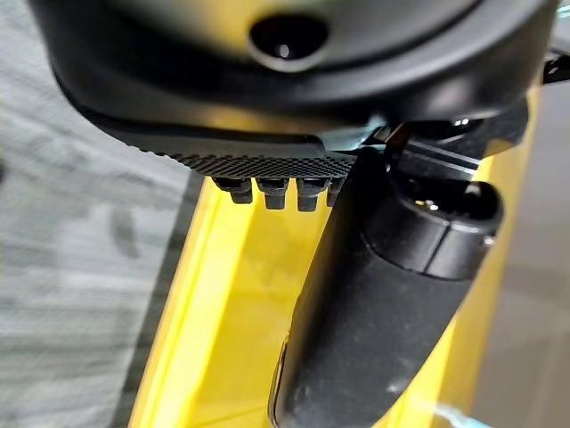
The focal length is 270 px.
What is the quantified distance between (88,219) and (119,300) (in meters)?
0.193

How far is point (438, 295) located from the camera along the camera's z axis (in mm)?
61

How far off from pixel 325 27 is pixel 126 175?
0.656 metres

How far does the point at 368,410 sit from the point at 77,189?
0.641 metres

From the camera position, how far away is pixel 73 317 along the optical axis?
548mm

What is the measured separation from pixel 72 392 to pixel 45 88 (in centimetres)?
60.3

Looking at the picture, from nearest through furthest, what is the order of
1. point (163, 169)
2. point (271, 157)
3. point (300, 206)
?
point (271, 157) → point (300, 206) → point (163, 169)

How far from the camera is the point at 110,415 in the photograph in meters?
0.629

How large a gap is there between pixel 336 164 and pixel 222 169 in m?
0.040

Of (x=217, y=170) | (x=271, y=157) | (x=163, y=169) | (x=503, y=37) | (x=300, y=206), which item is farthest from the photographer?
(x=163, y=169)

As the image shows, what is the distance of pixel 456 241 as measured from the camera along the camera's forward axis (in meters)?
0.056

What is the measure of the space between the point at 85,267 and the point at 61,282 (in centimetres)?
4.6

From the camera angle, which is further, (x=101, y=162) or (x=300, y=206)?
(x=101, y=162)

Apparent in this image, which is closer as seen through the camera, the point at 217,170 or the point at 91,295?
the point at 217,170

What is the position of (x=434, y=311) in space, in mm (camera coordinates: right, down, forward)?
(32, 20, 63)

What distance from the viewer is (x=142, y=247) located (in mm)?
623

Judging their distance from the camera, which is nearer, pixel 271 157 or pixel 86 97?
pixel 86 97

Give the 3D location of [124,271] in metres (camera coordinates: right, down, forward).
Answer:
(-0.388, 0.098, 0.603)

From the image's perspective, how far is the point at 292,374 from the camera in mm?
83

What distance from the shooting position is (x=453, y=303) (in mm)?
62

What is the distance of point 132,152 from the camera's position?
57.6 cm

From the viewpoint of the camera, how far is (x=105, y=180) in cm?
55.0

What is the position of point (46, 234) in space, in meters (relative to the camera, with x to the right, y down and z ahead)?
(-0.467, 0.013, 0.498)
